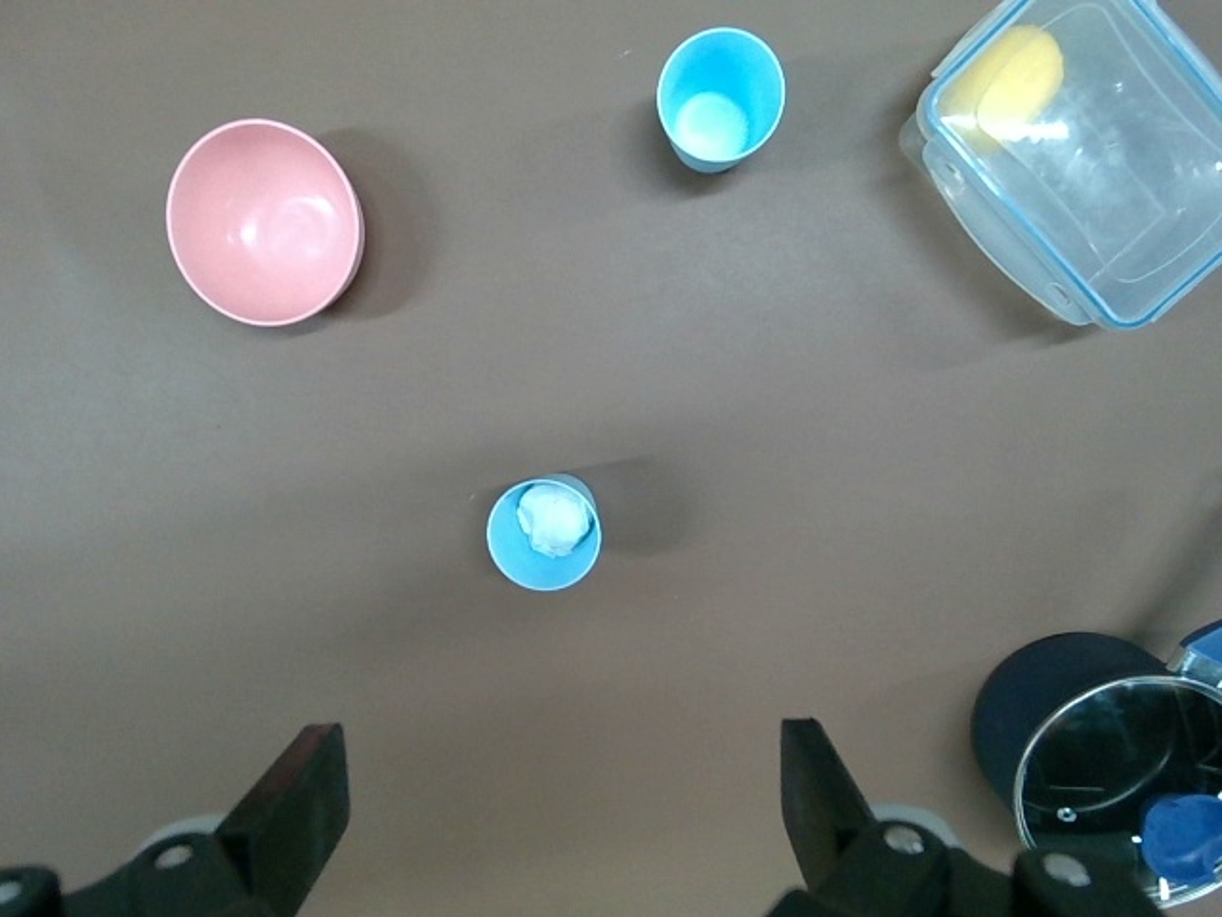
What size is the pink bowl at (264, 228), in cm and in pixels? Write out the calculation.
Physical size ≈ 13.2 cm
Opposite edges: (183, 275), (341, 170)
Apparent size = √((341 - 183)² + (275 - 170)²) = 190 px
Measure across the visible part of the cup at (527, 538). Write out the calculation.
Physical size ≈ 8.3 cm
Opposite edges: (489, 548), (598, 521)
Apparent size = √((598 - 489)² + (548 - 521)²) = 112 px
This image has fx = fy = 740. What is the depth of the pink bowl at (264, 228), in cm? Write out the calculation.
Distance = focal length × physical size / apparent size = 740 × 13.2 / 190 = 51.4 cm
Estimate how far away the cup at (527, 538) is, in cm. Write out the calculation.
Distance = focal length × physical size / apparent size = 740 × 8.3 / 112 = 54.8 cm
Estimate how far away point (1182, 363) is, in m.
0.53
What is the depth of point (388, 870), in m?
0.64
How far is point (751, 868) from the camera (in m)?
0.62
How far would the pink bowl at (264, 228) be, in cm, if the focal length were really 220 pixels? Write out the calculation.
Distance = focal length × physical size / apparent size = 220 × 13.2 / 190 = 15.3 cm
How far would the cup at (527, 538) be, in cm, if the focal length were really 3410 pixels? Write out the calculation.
Distance = focal length × physical size / apparent size = 3410 × 8.3 / 112 = 252.7 cm
